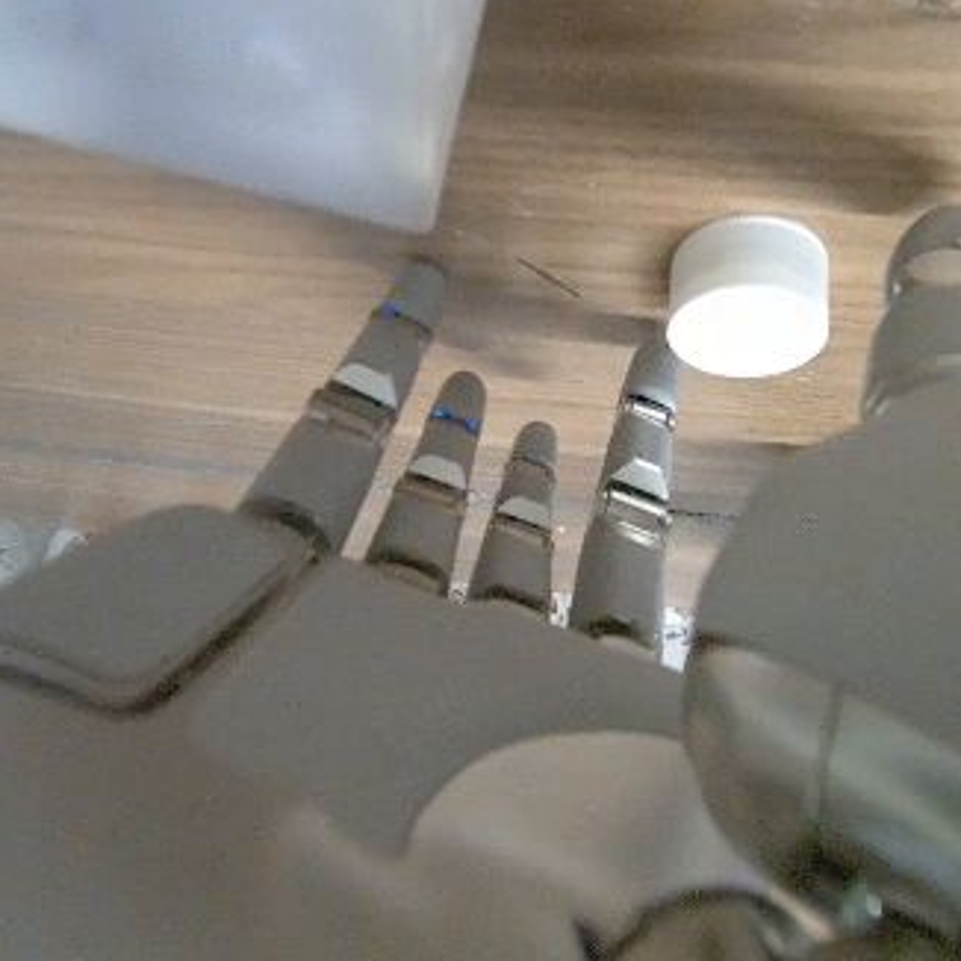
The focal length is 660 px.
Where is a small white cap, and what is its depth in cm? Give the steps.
Location: (747, 331)
Edges: (670, 296), (826, 296)
Size in the image = 826 - 670 = 156 px
True size ≈ 3.4 cm
Depth = focal length × true size / size in the image = 660 × 3.4 / 156 = 14.4 cm
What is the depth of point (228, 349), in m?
0.237
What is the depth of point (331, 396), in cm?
12.3
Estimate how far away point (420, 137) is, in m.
0.069
